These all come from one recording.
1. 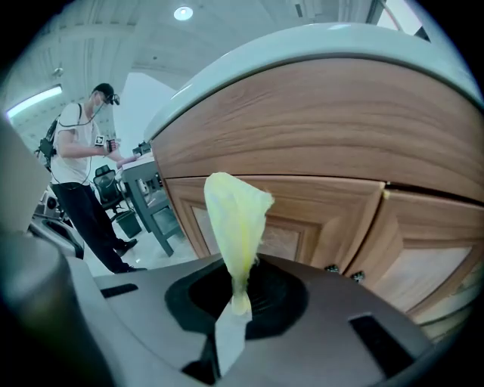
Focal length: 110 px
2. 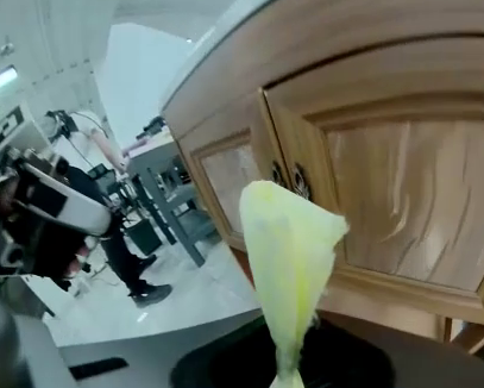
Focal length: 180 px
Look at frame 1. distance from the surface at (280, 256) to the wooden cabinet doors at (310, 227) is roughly 6 centimetres
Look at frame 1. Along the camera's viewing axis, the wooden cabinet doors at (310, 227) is 8 centimetres out.
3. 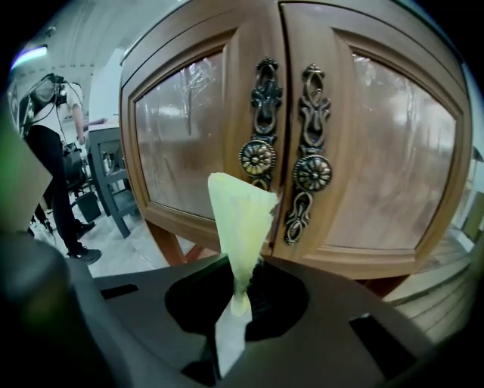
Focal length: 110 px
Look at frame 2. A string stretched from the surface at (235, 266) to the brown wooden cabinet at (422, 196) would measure 100 centimetres.
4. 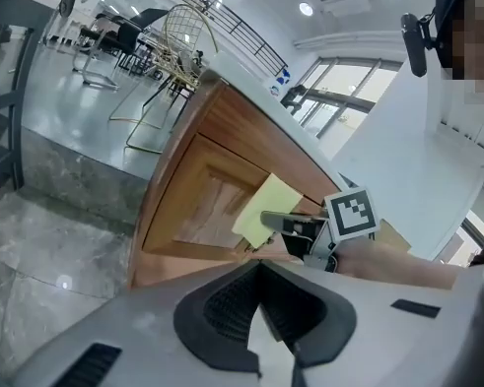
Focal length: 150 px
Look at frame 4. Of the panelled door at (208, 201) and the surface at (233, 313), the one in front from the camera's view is the surface at (233, 313).
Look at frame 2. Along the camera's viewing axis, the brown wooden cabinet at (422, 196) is 10 centimetres out.
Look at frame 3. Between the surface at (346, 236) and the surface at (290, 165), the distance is 9 centimetres.
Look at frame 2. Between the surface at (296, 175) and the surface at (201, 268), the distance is 110 centimetres.
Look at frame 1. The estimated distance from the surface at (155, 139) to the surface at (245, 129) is 17 centimetres.
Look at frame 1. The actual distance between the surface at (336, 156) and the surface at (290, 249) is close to 9 centimetres.
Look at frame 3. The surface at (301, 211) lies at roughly 8 centimetres from the camera.
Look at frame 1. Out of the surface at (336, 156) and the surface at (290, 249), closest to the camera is the surface at (336, 156).
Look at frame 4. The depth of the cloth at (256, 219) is 29 centimetres.
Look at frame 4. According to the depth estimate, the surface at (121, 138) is 67 centimetres from the camera.
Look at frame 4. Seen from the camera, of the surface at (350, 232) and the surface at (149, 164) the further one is the surface at (149, 164).
